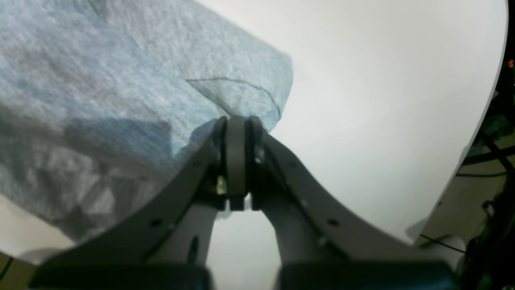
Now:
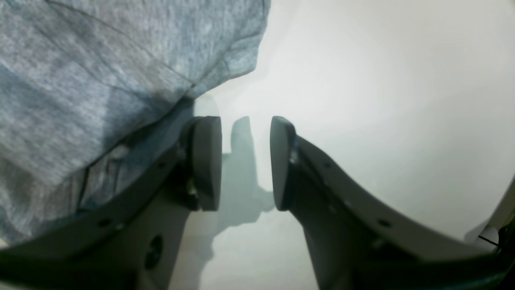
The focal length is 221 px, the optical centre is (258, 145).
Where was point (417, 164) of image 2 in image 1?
[360, 173]
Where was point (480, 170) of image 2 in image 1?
[410, 177]
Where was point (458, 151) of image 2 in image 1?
[390, 162]
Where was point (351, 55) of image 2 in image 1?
[302, 95]
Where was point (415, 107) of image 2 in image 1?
[353, 130]
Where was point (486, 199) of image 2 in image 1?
[419, 201]
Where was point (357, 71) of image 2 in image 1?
[307, 106]
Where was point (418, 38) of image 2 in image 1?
[347, 83]
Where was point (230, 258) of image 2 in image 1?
[216, 256]
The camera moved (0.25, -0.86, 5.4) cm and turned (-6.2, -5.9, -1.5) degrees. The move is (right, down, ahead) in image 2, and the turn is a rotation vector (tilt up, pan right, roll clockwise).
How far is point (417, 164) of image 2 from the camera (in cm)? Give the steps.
Match in image 1: (360, 173)
Lens distortion: small
Corrected for the turn = (360, 173) rotated by (6.2, 5.9, 1.5) degrees = (388, 153)
Shift in x = 388 - 417 = -29 px
Pixels from centre = 388 - 258 = 130 px
Depth = (focal length * move right - pixels from centre * move ahead) / shift = (221 * 0.25 - 130 * 5.4) / (-29) = (55.25 - 702) / (-29) = -646.75 / (-29) = 22.3 cm
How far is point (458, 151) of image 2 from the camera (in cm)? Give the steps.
Match in image 1: (390, 162)
Lens distortion: small
Corrected for the turn = (390, 162) rotated by (6.2, 5.9, 1.5) degrees = (422, 142)
Shift in x = 422 - 458 = -36 px
Pixels from centre = 422 - 258 = 164 px
Depth = (focal length * move right - pixels from centre * move ahead) / shift = (221 * 0.25 - 164 * 5.4) / (-36) = (55.25 - 885.6) / (-36) = -830.35 / (-36) = 23.1 cm
